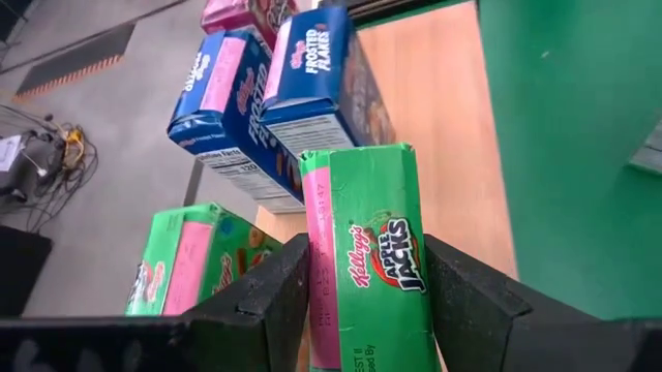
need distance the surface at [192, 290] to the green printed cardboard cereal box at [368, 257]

7.9 cm

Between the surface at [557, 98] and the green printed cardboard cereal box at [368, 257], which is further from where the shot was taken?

The surface at [557, 98]

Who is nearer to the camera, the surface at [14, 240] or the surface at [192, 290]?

The surface at [192, 290]

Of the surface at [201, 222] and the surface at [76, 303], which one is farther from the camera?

The surface at [76, 303]

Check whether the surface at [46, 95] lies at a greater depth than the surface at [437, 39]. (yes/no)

Yes

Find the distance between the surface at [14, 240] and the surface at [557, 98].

250.2 cm

